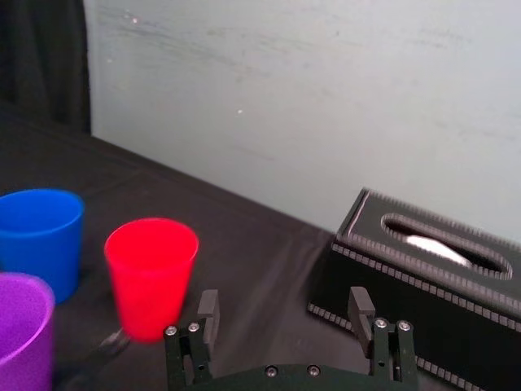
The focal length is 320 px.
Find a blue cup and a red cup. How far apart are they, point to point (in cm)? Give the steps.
Blue cup: at (38, 240), depth: about 22.0 cm
Red cup: at (150, 274), depth: about 20.6 cm
Gap across the image: about 8.5 cm
Depth gap = 22.0 - 20.6 = 1.4 cm
Distance = sqrt(gap across the image^2 + depth gap^2) = sqrt(8.5^2 + 1.4^2) = 8.6 cm
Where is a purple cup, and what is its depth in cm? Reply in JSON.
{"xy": [20, 334], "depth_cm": 20.3}
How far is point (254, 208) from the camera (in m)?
0.470
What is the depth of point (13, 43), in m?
0.758
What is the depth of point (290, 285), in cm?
34.5
